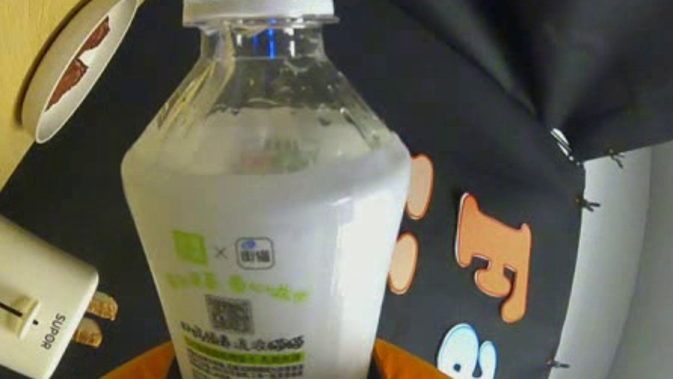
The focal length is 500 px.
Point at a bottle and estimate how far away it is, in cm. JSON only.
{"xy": [261, 169], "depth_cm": 7.9}
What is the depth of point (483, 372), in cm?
88.6
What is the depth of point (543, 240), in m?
1.17
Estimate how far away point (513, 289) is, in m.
1.02
